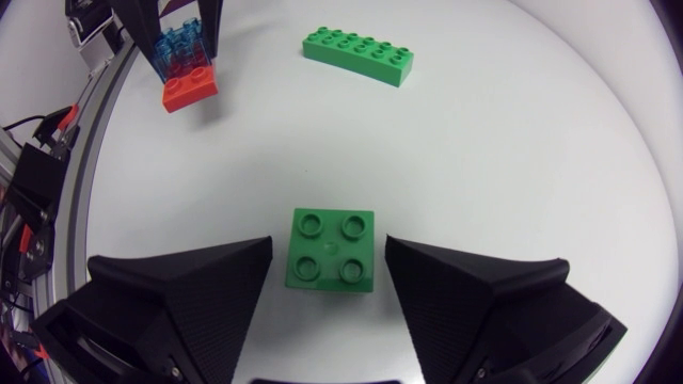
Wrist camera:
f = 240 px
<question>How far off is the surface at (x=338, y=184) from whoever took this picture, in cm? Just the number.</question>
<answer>14.2</answer>
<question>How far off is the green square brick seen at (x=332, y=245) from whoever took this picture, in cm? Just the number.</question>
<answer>8.8</answer>
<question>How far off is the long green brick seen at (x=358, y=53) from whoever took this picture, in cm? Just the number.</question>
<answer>17.7</answer>
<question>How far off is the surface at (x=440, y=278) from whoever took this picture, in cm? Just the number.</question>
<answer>6.4</answer>
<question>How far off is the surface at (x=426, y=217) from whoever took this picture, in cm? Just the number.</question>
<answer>12.9</answer>
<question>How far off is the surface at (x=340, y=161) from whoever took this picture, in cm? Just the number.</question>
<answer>15.0</answer>
